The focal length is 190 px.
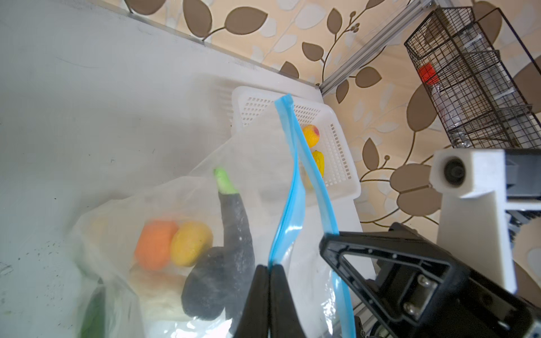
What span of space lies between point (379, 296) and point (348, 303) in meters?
0.024

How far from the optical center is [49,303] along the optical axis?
230mm

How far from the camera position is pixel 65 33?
0.330m

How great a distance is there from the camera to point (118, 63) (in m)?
0.365

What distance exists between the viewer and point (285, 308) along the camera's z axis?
67mm

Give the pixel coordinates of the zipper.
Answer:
[294, 190]

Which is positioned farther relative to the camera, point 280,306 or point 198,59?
point 198,59

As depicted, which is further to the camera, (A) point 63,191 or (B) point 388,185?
(B) point 388,185

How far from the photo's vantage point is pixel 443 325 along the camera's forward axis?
0.410 feet

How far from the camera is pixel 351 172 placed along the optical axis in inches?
20.81

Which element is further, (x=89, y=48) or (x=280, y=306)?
(x=89, y=48)

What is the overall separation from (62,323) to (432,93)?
0.762 metres

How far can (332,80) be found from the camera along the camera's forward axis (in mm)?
780

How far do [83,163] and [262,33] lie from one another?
20.42 inches

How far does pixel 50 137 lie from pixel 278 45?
57.3 centimetres

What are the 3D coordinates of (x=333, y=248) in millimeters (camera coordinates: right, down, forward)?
(48, 56, 142)

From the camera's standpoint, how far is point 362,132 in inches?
28.10

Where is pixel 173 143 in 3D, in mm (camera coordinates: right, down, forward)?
(-192, -48, 377)
